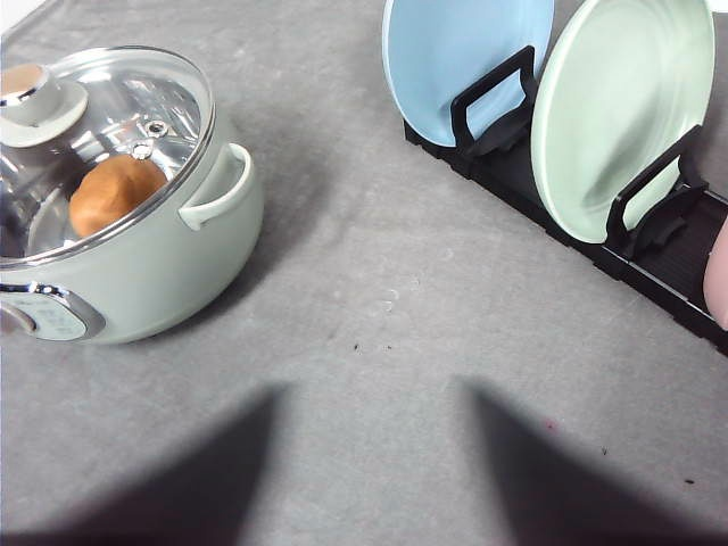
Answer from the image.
Of the spot at pixel [91, 127] and the spot at pixel [353, 41], which lies nearer to the camera?

The spot at pixel [91, 127]

In this picture, how far from the camera is the spot at pixel [238, 414]?

Approx. 406 mm

Let me know the depth of the spot at pixel [271, 54].

Approx. 676 mm

Report the point-to-point distance between the spot at pixel [529, 405] and the spot at pixel [91, 127].

Approx. 464 mm

Is the spot at pixel [529, 405] farther from the camera than the spot at pixel [494, 56]? Reply YES or NO.

NO

Depth to the spot at pixel [352, 405], please.

Approx. 395 mm

